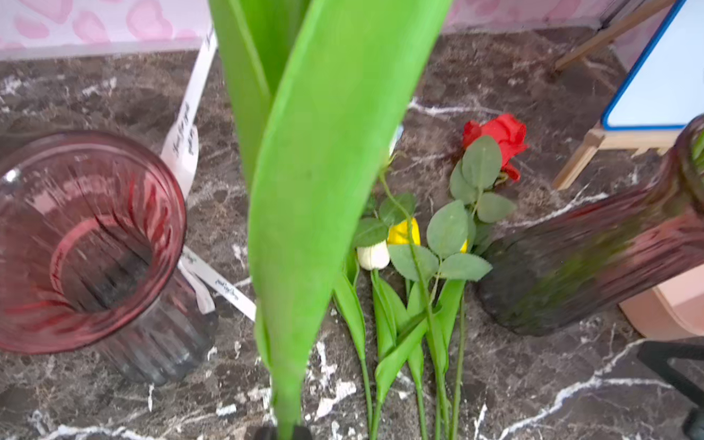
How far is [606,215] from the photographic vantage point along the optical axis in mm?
316

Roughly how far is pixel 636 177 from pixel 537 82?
0.182 meters

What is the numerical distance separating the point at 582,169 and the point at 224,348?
47.1 centimetres

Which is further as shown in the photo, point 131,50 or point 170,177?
point 131,50

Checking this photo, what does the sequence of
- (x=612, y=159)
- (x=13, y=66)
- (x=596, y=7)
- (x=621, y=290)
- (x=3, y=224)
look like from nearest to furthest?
(x=3, y=224) < (x=621, y=290) < (x=13, y=66) < (x=612, y=159) < (x=596, y=7)

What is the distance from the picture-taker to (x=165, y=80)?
434mm

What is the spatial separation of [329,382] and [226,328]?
0.113 meters

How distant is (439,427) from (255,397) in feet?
0.578

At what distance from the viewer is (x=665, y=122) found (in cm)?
46.2

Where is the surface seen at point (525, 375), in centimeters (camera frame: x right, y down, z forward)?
(17.6, 15.4, 40.7)

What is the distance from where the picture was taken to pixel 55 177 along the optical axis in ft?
0.488

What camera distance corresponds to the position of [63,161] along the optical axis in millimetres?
149

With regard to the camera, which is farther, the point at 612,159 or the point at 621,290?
the point at 612,159

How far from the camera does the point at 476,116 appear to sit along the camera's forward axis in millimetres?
551

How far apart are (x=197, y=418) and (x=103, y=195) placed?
0.220m

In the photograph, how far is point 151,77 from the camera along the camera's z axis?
43.0 cm

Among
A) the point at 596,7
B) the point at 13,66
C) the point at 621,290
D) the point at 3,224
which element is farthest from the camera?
the point at 596,7

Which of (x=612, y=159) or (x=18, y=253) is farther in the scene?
(x=612, y=159)

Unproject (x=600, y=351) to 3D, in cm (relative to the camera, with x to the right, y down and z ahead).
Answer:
(26.5, 13.7, 44.4)

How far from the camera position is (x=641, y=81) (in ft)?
1.405

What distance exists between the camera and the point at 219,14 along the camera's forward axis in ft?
0.226

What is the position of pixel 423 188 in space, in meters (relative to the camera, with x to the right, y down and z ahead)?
(0.083, -0.035, 0.475)

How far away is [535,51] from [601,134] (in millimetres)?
244
